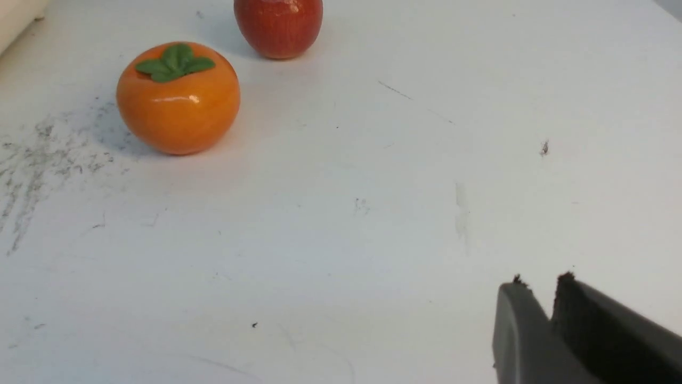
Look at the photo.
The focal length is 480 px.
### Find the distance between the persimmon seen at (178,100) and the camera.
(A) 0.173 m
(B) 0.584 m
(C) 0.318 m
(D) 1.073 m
C

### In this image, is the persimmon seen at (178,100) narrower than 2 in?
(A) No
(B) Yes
A

